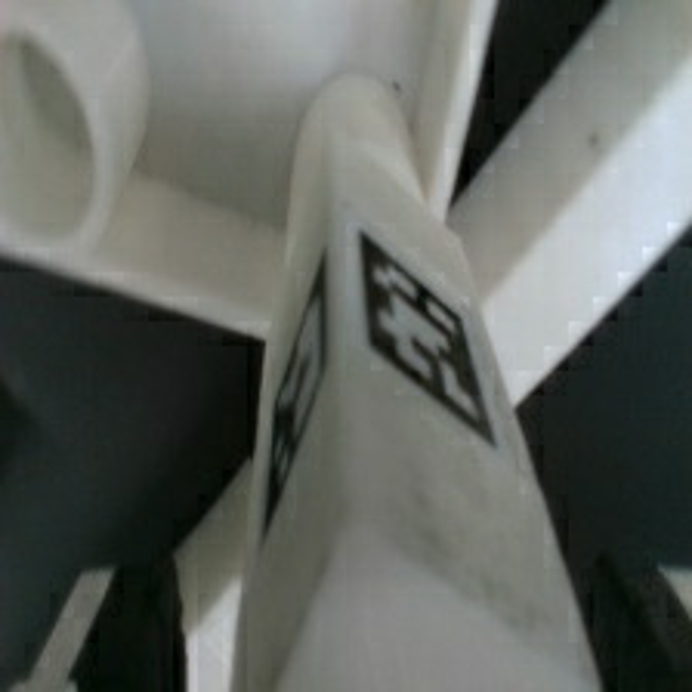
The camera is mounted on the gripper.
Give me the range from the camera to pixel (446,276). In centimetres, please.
The depth is 8.5 cm.
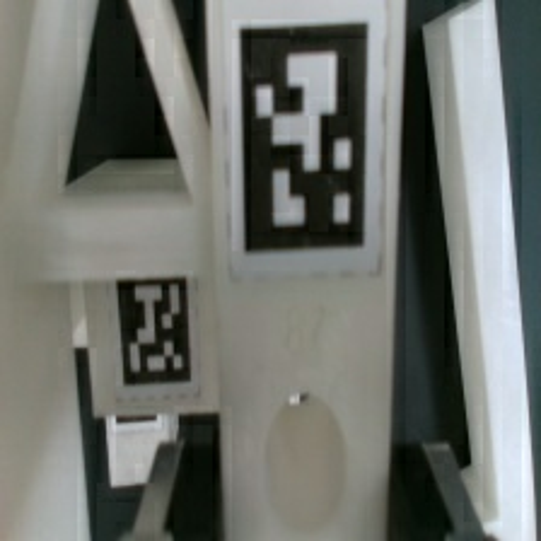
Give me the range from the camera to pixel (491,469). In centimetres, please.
The depth is 20.8 cm.
